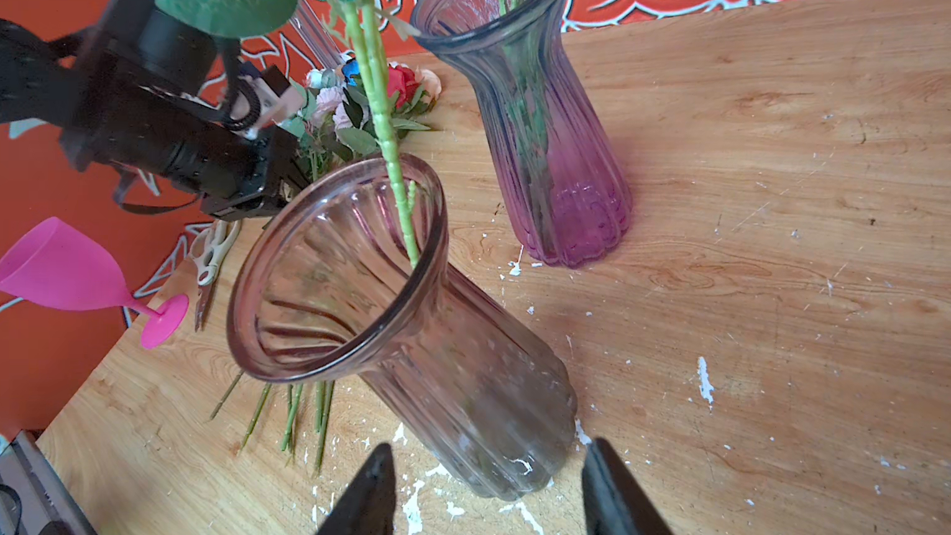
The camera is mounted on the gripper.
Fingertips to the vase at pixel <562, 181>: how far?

23.5 cm

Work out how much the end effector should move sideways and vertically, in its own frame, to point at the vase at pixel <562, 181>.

right by 4.9 cm, then down by 2.3 cm

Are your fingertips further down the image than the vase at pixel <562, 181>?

yes

